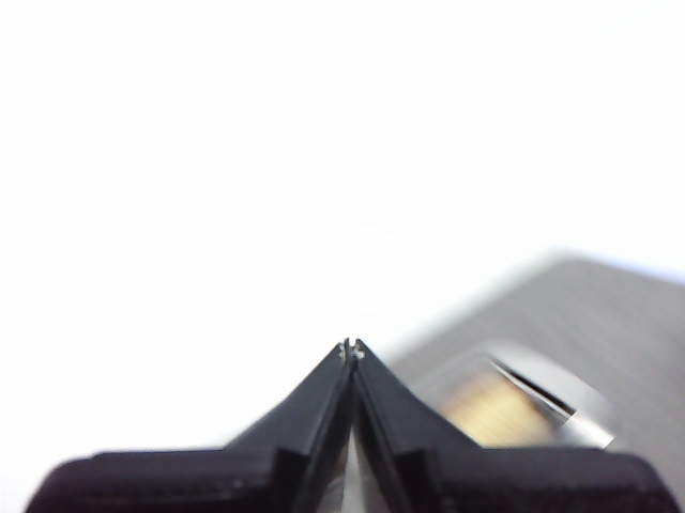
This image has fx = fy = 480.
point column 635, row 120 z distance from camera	46.1 inches.
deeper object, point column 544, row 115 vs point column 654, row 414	Point column 544, row 115.
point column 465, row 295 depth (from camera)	41.7 inches.
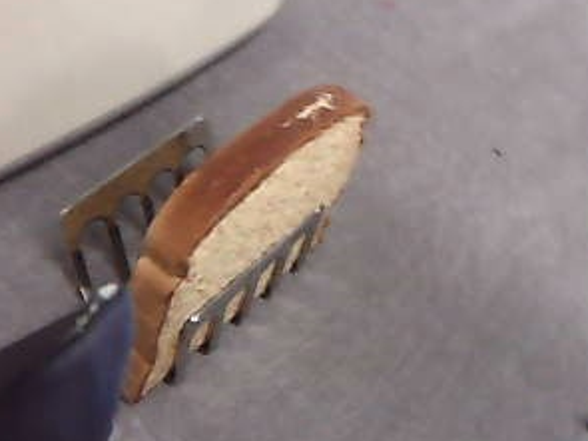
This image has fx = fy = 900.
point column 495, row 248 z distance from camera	18.2 inches.
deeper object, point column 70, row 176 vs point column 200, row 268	Point column 70, row 176.
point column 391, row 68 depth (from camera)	21.1 inches.
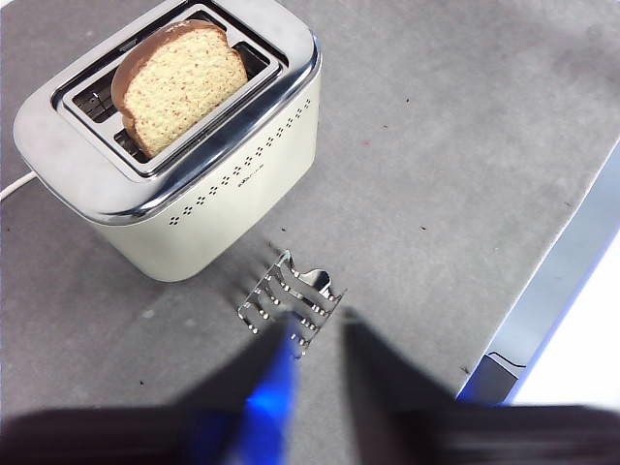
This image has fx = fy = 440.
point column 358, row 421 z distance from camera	4.0 inches.
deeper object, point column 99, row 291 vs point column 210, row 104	Point column 99, row 291.
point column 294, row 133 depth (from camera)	16.5 inches.
